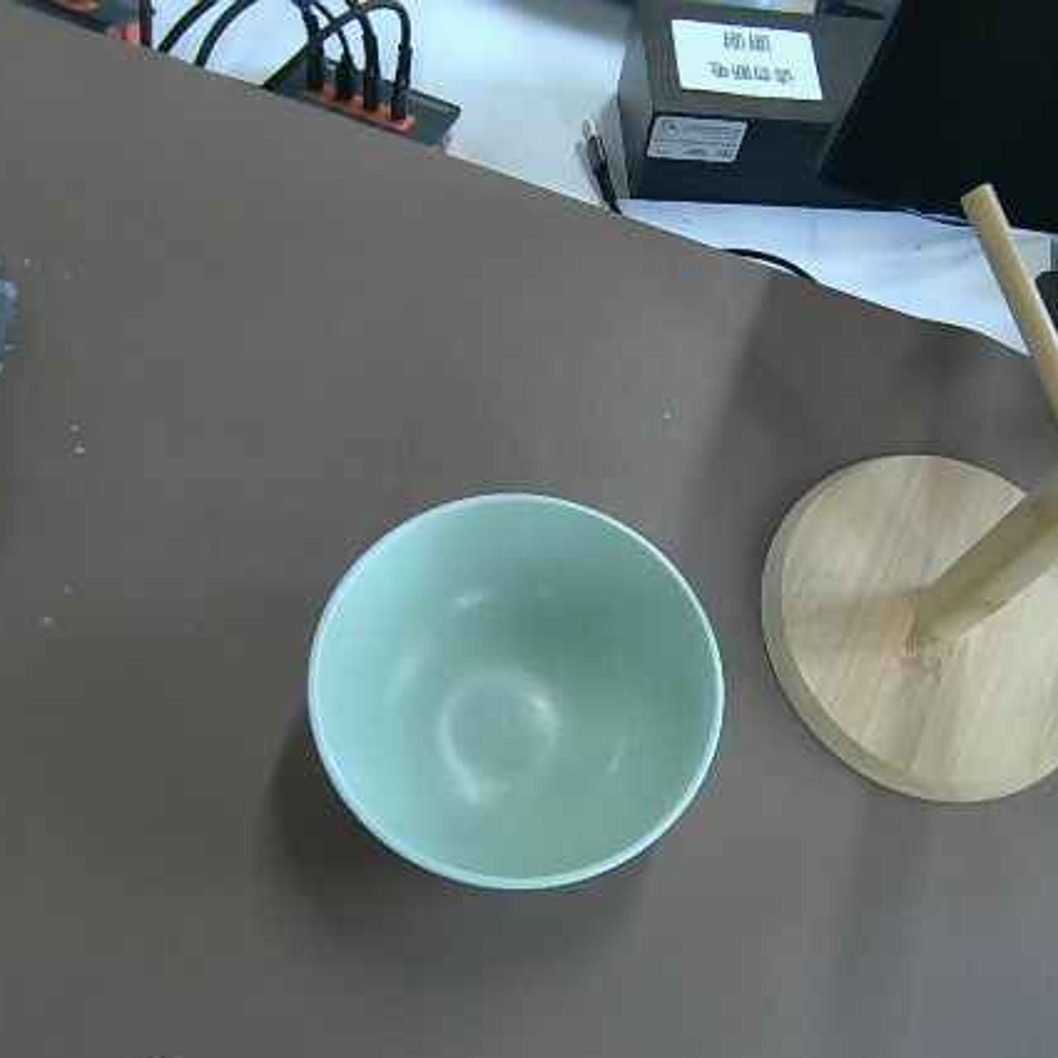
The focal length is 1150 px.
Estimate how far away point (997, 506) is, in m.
0.498
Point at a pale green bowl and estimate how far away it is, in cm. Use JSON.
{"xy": [519, 690], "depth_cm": 41.9}
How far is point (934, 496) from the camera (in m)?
0.492
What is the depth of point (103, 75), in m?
0.493
